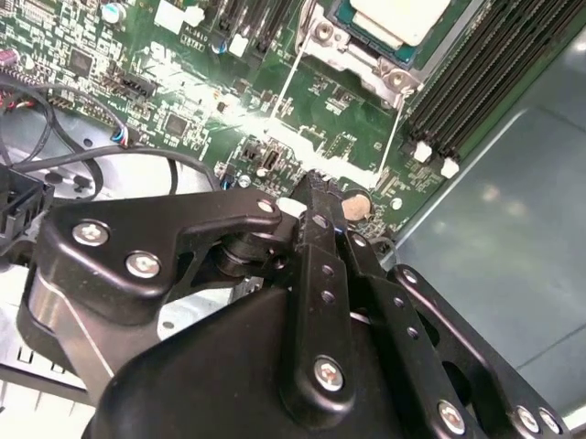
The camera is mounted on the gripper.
1. Let me know the depth of point (217, 70). Measure in centimetres. Roughly is fine. Answer in JSON.
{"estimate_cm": 20}
2. Let me know the depth of point (28, 367). Measure in centimetres. Roughly is fine. Answer in JSON.
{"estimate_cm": 21}
3. Work out how far point (516, 189) is from the camera's viewpoint. Measure in centimetres. Roughly is fine. Answer in JSON.
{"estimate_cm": 18}
4. Compare point (405, 297) with point (24, 131): which one is closer to the camera? Answer in JSON.
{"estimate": "point (405, 297)"}
